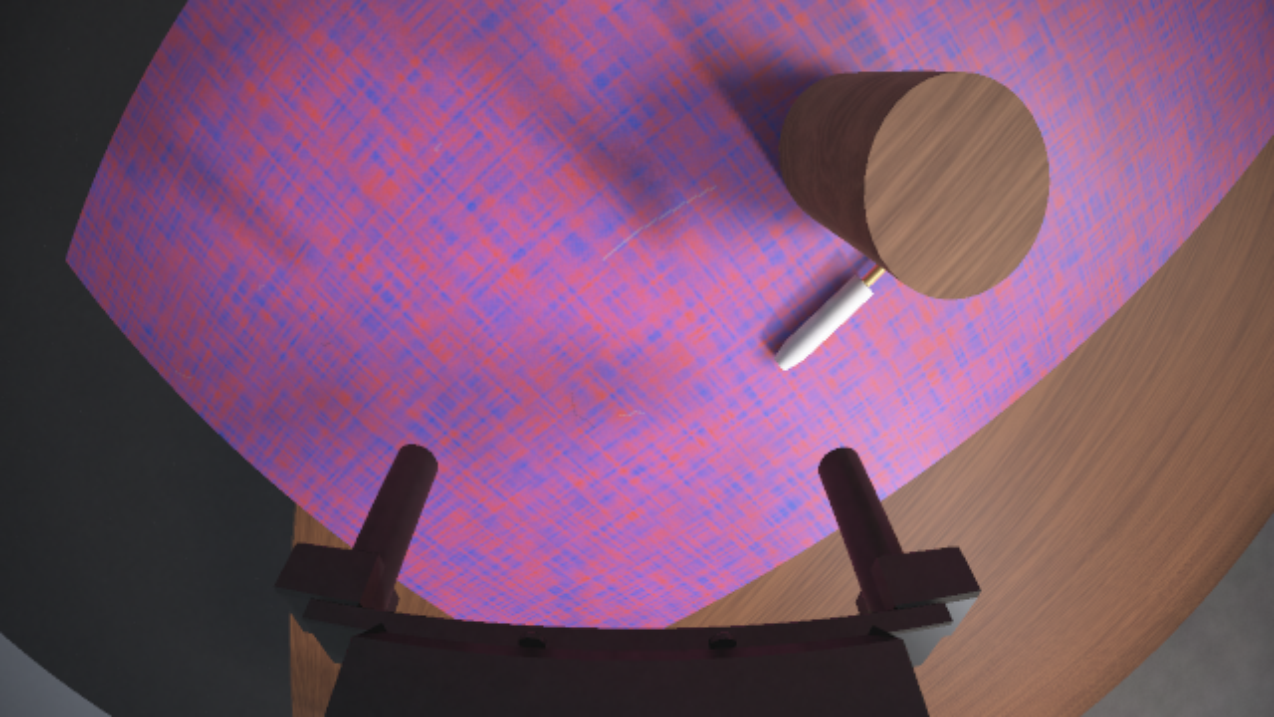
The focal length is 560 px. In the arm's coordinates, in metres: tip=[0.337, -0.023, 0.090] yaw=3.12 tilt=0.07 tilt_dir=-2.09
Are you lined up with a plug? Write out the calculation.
Plug: at (827, 319)
Going straight down, the gripper lands at: (624, 379)
Offset right in the picture: about 0.066 m
Offset up in the picture: about 0.025 m
Picture right, in the arm's axes = (cos(yaw), sin(yaw)) = (cos(3.12), sin(3.12)) = (-1.000, 0.022)
Picture up, in the arm's axes = (-sin(yaw), cos(yaw)) = (-0.022, -1.000)
Move = offset right * picture right + offset up * picture up = 0.066 * (-1.000, 0.022) + 0.025 * (-0.022, -1.000) = (-0.067, -0.024) m
Goal = tip + move = (0.337, -0.023) + (-0.067, -0.024) = (0.270, -0.047) m
Length of the move = sqrt((-0.067)^2 + (-0.024)^2) = 0.071 m
Lined up (within 0.02 m)? 0.071 >= 0.02, so no
